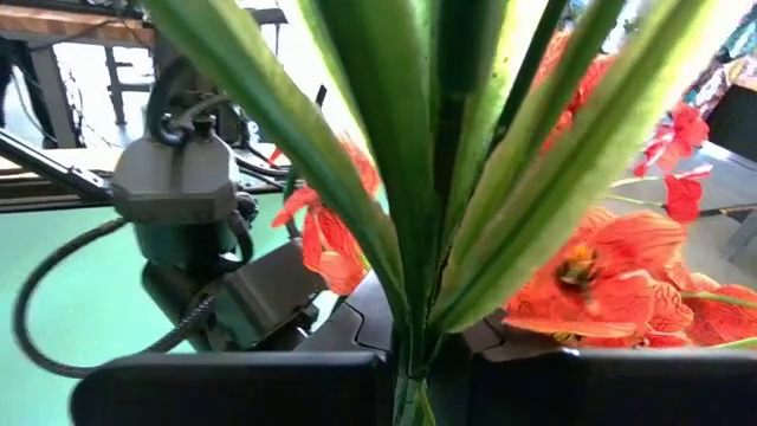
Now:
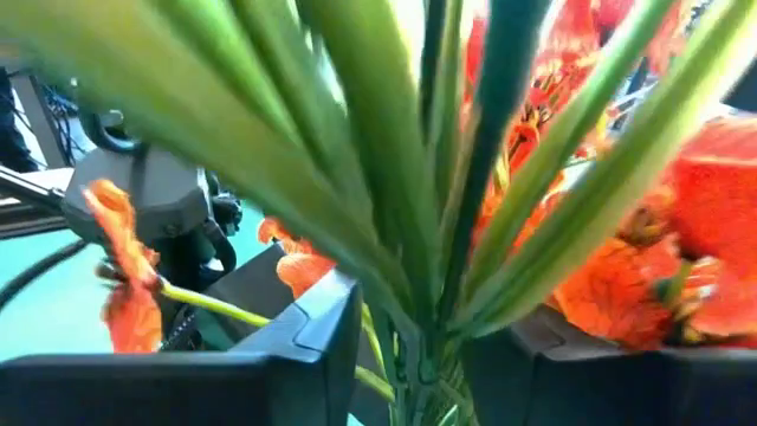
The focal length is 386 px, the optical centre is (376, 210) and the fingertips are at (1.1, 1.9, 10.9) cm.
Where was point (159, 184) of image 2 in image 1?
[195, 174]
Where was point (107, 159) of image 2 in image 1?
[151, 148]
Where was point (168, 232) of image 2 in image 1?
[199, 219]
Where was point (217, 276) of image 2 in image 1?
[232, 266]
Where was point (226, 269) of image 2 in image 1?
[244, 260]
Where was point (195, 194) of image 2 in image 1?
[227, 187]
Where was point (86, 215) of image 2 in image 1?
[132, 196]
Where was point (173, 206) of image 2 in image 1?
[207, 195]
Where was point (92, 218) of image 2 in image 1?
[138, 199]
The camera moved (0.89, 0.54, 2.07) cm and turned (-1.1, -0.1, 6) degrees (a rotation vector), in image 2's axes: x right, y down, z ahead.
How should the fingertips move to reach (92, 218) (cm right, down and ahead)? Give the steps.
In image 1: (138, 199)
Lens distortion: small
Without the rotation = (138, 199) rotated by (1.1, 0.1, -6) degrees = (139, 216)
Shift in x = 139 − 92 = 47 px
Pixels from centre = 139 − 376 = -237 px
Depth = (focal length × move right − pixels from centre × move ahead) / shift = (386 × 0.89 − (-237) × 2.07) / 47 = (343.54 − (-490.59)) / 47 = 834.13 / 47 = 17.7 cm
Right of the camera ≈ -13.2 cm
Down from the camera ≈ 0.4 cm
Offset = (right, down, depth) − fingertips = (-13.2, 0.4, 17.7) − (1.1, 1.9, 10.9) = (-14.3, -1.5, 6.8) cm
Would closing now pinch that exact spot? no
